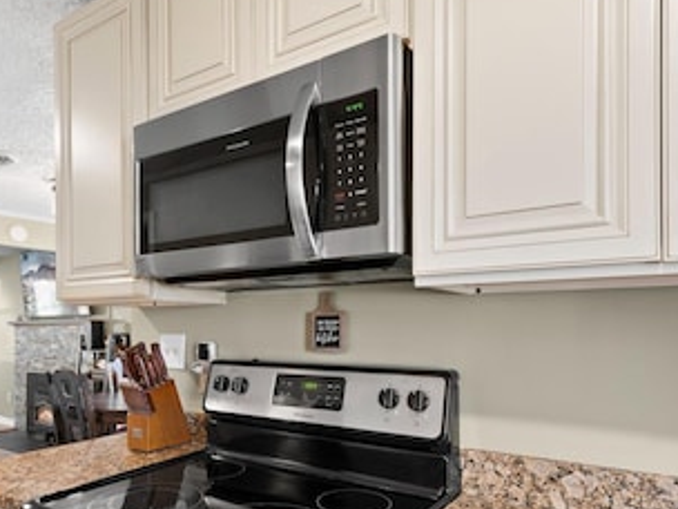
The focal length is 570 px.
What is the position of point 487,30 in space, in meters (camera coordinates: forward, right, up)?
(1.05, 0.24, 0.36)

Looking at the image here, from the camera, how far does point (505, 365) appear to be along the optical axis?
4.13 ft

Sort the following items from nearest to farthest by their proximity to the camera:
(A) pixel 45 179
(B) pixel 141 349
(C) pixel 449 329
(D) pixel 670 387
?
1. (D) pixel 670 387
2. (C) pixel 449 329
3. (B) pixel 141 349
4. (A) pixel 45 179

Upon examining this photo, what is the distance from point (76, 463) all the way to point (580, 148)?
1.38 metres

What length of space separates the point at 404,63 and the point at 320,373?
74 cm

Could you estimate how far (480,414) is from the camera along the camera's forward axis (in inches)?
49.8

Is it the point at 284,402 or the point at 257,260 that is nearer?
the point at 257,260

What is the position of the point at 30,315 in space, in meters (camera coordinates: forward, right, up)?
(6.80, -3.88, -0.78)

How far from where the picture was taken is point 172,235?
1.38m

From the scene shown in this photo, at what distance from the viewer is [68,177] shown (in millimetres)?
1654

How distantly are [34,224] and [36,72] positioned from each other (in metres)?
3.37

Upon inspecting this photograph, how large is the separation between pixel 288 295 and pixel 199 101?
0.56 m

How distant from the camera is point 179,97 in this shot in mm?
1423

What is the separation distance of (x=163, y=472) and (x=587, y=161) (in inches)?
46.1

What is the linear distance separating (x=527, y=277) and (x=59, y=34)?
152cm

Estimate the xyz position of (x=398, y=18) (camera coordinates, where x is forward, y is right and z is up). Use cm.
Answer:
(114, 10, 42)

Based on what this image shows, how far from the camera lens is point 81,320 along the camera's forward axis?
6.36m

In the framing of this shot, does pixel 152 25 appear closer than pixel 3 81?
Yes

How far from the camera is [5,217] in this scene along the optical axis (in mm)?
4826

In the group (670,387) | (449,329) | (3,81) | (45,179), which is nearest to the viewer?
(670,387)

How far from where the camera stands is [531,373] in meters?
1.23

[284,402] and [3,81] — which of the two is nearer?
[284,402]

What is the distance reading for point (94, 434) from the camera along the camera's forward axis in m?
4.75
